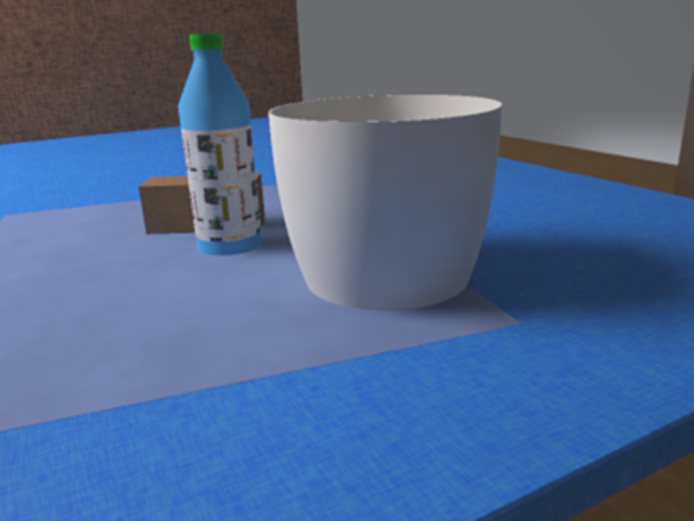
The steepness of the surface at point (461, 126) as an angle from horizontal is 89 degrees.
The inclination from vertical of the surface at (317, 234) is 9 degrees.
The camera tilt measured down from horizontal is 21 degrees.
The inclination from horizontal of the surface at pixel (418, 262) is 78 degrees.
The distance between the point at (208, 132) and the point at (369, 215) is 22 cm.
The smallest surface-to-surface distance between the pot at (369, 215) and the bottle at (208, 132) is 6 cm.
